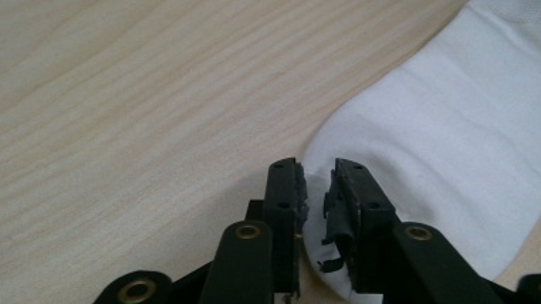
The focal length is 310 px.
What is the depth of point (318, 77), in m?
0.133
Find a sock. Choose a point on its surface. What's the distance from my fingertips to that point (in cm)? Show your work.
Where the fingertips would meet: at (316, 191), depth ≈ 11.4 cm
Sock: at (470, 134), depth ≈ 13.0 cm
Ahead = object depth − fingertip depth = 13.0 − 11.4 = 1.6 cm
Right of the fingertips ≈ 6.7 cm
Down from the fingertips ≈ -2.3 cm
Distance = √(ahead² + right² + down²) = √(1.6² + 6.7² + (-2.3)²) = 7.3 cm
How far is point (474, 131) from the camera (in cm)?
13.1
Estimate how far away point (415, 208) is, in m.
0.112
